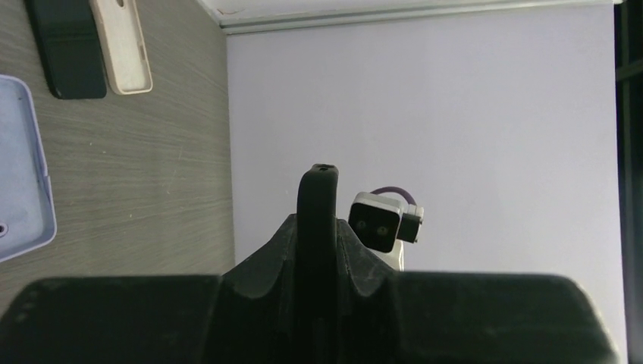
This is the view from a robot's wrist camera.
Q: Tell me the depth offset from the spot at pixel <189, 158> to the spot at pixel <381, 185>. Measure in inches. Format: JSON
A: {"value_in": 8.0}
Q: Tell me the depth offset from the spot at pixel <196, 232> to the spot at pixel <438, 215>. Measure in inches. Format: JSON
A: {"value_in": 7.3}
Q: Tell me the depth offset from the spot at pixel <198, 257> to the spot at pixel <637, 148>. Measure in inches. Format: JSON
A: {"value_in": 55.8}
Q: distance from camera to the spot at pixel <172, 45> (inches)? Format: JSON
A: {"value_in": 22.1}
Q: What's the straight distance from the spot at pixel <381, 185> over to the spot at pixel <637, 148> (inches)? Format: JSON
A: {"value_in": 87.3}
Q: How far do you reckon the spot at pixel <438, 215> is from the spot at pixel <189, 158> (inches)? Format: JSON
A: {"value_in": 22.8}
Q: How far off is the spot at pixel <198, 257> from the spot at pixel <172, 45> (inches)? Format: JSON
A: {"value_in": 15.1}
